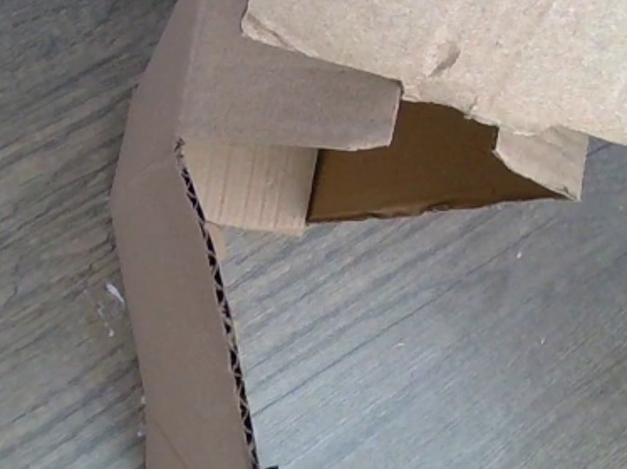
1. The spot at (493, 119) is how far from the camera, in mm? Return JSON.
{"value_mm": 116}
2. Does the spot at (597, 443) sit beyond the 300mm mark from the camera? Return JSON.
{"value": true}
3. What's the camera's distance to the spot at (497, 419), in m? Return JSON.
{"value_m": 0.355}
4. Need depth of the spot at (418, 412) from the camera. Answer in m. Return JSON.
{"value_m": 0.338}
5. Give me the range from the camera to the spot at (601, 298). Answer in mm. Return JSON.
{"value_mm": 382}
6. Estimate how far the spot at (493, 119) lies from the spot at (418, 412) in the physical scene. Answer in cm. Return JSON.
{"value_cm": 25.0}
